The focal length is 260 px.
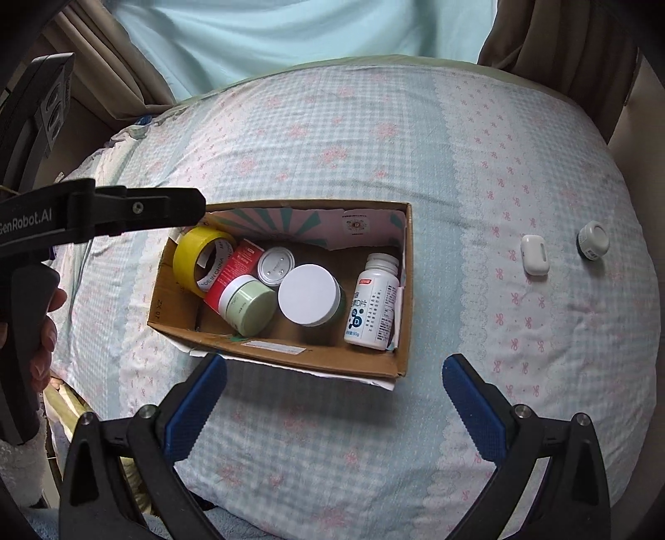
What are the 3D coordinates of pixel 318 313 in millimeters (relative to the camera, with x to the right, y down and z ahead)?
(-15, 30, 269)

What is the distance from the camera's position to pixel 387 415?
272 millimetres

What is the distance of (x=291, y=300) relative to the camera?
0.922 ft

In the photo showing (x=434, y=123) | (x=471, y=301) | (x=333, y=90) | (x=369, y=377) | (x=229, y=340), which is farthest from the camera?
(x=333, y=90)

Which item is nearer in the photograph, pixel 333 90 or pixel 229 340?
pixel 229 340

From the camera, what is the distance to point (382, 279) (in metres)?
0.274

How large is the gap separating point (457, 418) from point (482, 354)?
85 millimetres

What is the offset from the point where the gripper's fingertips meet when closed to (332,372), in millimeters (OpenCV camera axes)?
(-1, 40, 83)

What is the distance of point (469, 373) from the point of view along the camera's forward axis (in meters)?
0.088

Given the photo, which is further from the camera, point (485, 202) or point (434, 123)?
point (434, 123)

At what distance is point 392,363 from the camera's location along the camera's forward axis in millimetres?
229

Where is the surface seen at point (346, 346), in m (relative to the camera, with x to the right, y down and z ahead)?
(0.018, 0.074, 0.303)

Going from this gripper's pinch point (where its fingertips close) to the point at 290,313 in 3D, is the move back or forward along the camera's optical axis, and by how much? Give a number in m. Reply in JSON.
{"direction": "forward", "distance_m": 0.148}

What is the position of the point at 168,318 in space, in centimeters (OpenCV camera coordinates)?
(-22.7, 4.7, 29.9)

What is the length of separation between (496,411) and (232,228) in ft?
1.159

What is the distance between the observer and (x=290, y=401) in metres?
0.301

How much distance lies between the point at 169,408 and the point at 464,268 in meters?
0.334

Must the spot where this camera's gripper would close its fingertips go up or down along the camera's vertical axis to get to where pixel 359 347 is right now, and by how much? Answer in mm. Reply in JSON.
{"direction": "down", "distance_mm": 36}

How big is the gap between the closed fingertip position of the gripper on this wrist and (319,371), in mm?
95

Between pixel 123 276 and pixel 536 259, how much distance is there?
2.558 feet

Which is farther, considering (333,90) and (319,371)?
(333,90)

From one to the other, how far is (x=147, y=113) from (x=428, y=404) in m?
1.285

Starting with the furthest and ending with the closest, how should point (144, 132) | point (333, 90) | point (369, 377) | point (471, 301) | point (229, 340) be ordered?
point (144, 132), point (333, 90), point (471, 301), point (229, 340), point (369, 377)

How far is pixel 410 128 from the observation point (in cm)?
37.2

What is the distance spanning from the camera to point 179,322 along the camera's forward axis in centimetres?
31.9

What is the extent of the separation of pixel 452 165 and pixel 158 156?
75.2 centimetres

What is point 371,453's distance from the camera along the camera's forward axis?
25.9 centimetres
